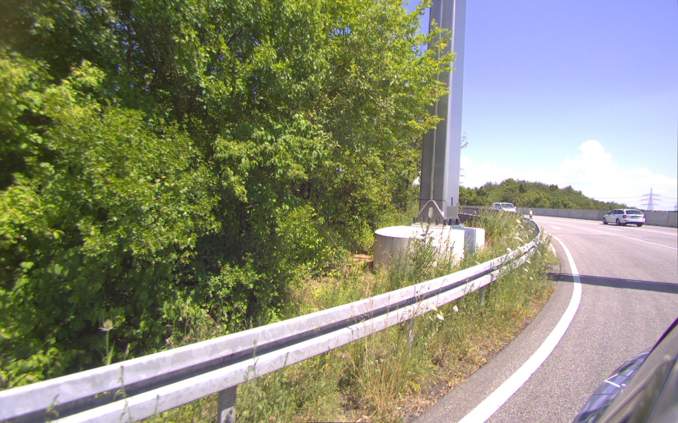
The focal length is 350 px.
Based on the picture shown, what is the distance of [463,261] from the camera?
7.02 meters

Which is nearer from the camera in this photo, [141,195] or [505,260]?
[141,195]

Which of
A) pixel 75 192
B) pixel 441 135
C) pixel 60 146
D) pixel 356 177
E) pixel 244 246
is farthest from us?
pixel 356 177

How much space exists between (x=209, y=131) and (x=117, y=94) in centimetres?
221

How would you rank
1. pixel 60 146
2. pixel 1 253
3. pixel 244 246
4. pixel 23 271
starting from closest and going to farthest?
1. pixel 60 146
2. pixel 23 271
3. pixel 1 253
4. pixel 244 246

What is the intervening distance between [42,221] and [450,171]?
8.30 metres

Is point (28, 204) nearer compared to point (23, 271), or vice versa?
point (28, 204)

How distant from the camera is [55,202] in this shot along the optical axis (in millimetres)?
2812

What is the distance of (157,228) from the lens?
3.08 m

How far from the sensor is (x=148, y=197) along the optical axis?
3.06 m

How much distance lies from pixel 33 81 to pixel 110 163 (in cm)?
111

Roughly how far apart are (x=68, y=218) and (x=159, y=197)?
747 millimetres

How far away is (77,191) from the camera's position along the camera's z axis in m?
2.67

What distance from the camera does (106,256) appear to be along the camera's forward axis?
2693 mm

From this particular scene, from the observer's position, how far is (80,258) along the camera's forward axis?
9.42 feet

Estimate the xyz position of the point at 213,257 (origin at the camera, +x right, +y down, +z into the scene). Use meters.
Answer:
(-1.57, 0.62, 4.54)

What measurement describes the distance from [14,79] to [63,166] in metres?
0.69

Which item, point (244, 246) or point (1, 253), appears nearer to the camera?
point (1, 253)

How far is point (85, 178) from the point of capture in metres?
2.74

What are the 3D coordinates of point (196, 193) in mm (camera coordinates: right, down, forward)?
(-1412, -137, 3589)

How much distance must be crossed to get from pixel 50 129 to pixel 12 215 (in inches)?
25.7

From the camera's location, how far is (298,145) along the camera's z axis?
14.2 ft

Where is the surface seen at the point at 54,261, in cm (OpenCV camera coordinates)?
(-217, 40, 271)
